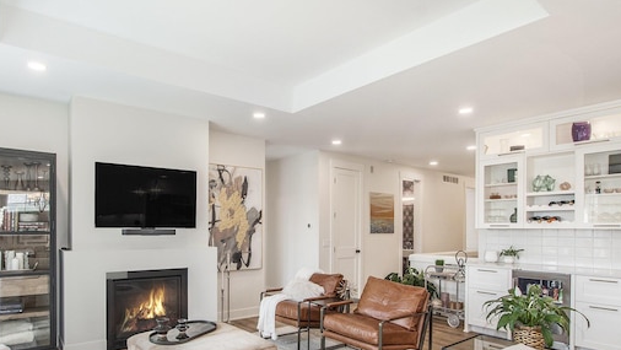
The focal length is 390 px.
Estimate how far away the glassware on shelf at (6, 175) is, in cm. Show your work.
Edges: (6, 164), (6, 189)
True size ≈ 23.1 cm
Size in the image = 189 - 164 = 25 px
Distance = focal length · true size / size in the image = 390 · 23.1 / 25 = 360.4 cm
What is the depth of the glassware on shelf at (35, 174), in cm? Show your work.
Edges: (34, 161), (35, 191)
True size ≈ 28.7 cm
Size in the image = √((35 - 34)² + (191 - 161)²) = 30 px
Distance = focal length · true size / size in the image = 390 · 28.7 / 30 = 373.1 cm
